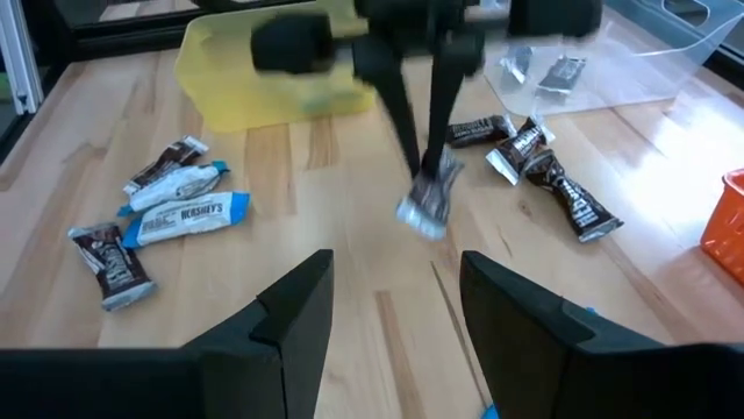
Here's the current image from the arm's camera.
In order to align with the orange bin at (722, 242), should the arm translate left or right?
Right.

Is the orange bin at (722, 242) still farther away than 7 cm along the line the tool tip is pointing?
Yes.

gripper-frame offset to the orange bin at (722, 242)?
21.5 cm right / 4.9 cm down / 12.0 cm forward.

